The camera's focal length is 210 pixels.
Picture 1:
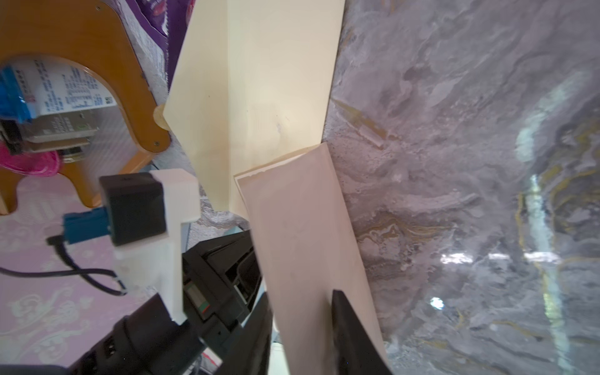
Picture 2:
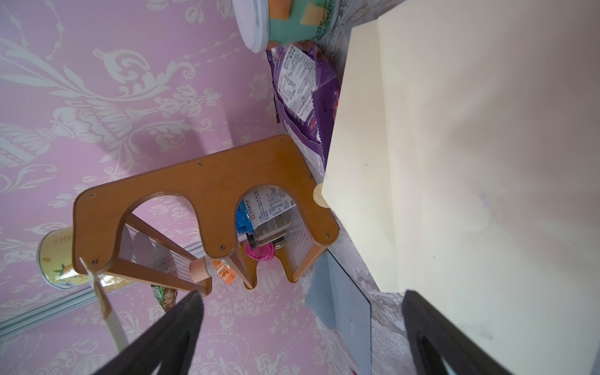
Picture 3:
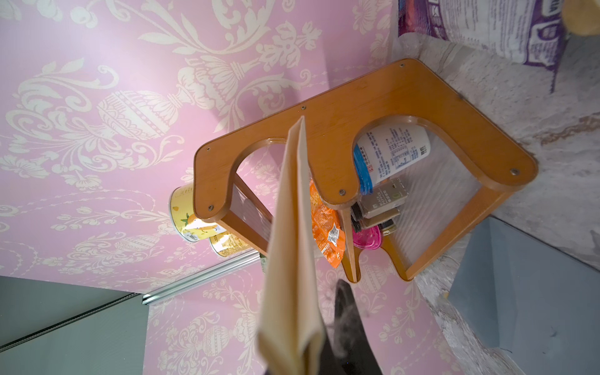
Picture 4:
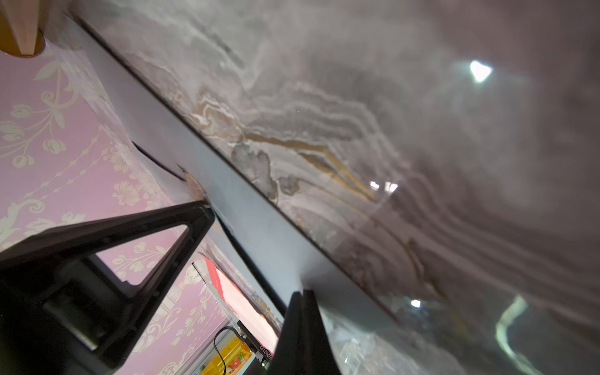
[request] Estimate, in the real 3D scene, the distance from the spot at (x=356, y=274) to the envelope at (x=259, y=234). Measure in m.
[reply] 0.052 m
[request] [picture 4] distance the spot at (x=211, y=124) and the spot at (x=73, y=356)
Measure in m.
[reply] 0.108 m
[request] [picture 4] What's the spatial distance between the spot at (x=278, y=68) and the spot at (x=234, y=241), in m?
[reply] 0.120 m
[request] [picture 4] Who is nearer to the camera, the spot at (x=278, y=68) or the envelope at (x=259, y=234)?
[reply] the spot at (x=278, y=68)
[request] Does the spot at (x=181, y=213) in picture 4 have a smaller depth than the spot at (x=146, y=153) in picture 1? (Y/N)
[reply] Y
